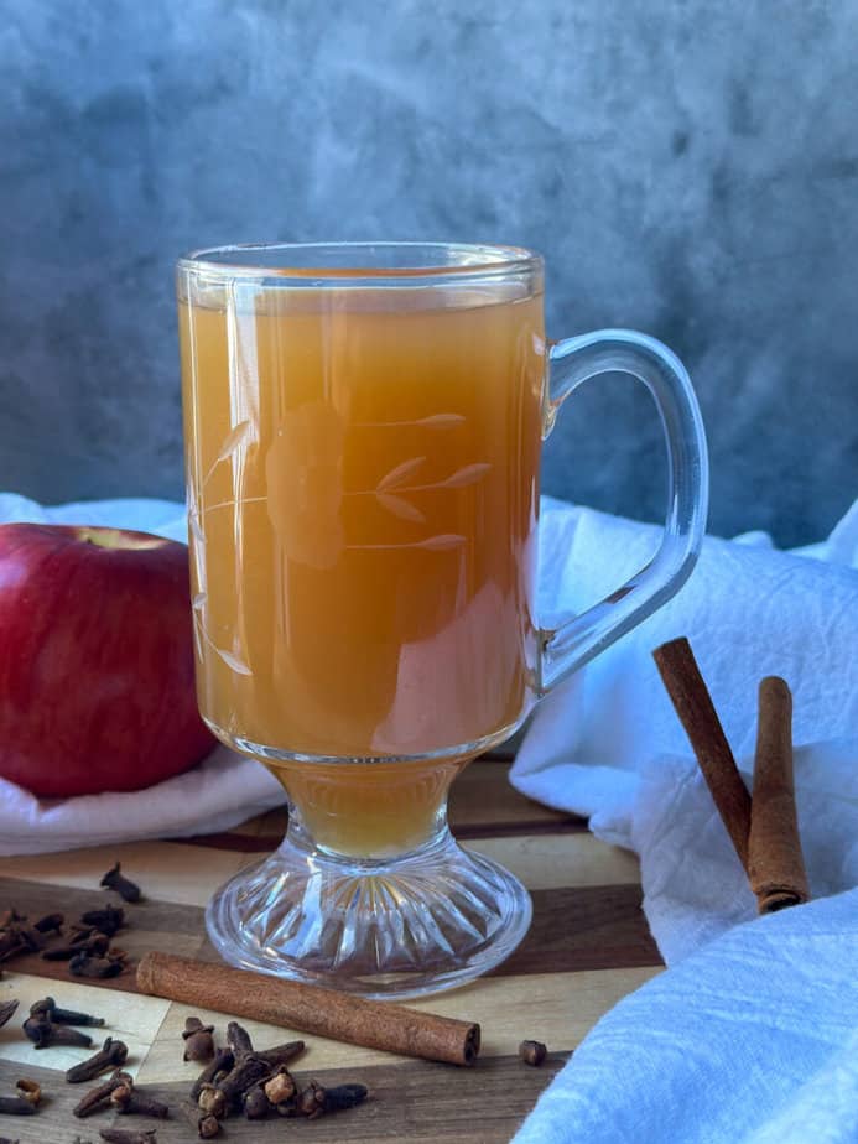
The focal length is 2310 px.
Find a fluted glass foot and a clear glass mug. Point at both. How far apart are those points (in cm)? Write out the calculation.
Fluted glass foot: at (372, 918), depth ≈ 46.0 cm
Clear glass mug: at (389, 577), depth ≈ 42.9 cm
Offset across the image ≈ 6.8 cm
Depth offset = 46.0 - 42.9 = 3.1 cm
Distance = sqrt(offset across the image^2 + depth offset^2) = sqrt(6.8^2 + 3.1^2) = 7.5 cm
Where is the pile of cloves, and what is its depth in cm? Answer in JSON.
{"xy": [254, 1081], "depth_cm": 40.8}
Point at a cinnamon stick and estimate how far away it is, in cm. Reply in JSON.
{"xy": [308, 1009], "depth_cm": 42.8}
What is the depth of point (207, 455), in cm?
44.0
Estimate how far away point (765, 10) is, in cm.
60.0
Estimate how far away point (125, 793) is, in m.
0.515
